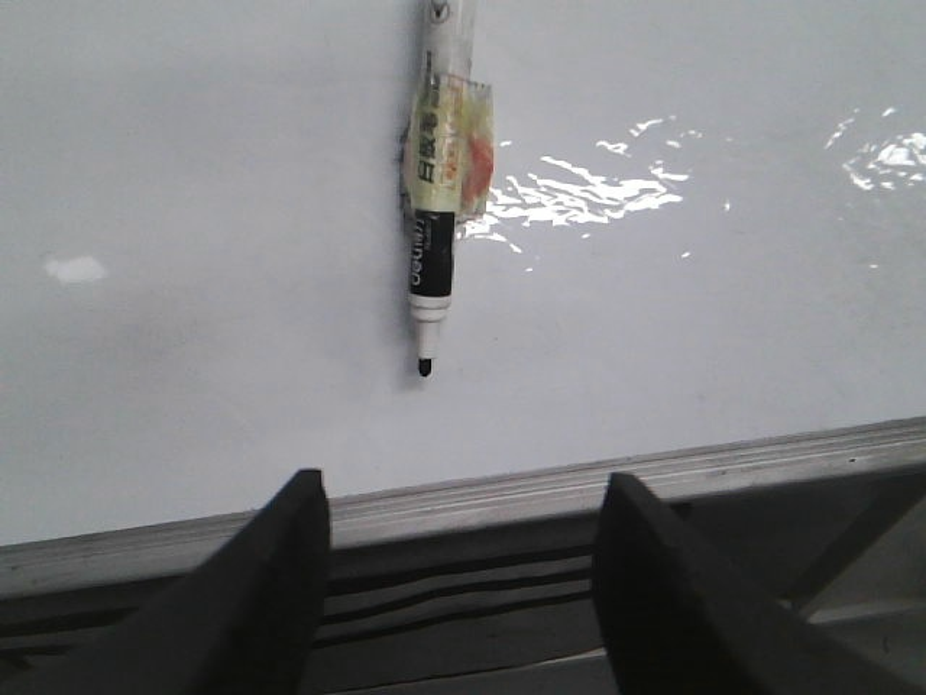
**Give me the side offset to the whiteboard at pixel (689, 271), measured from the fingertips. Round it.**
right by 8 centimetres

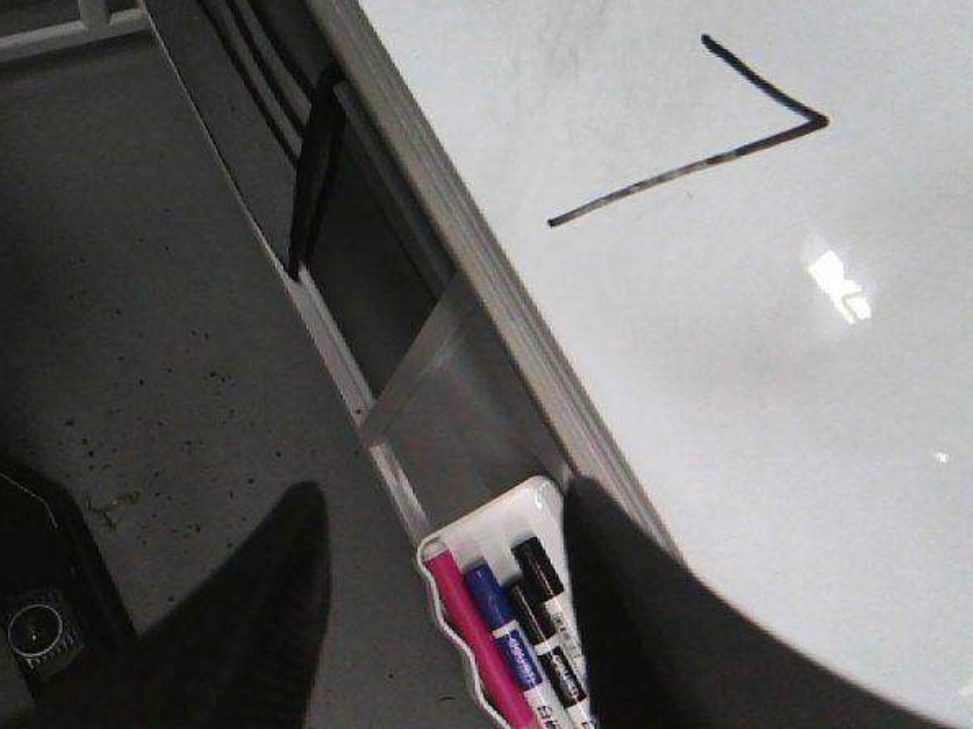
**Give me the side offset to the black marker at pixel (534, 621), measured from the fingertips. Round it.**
right by 4 centimetres

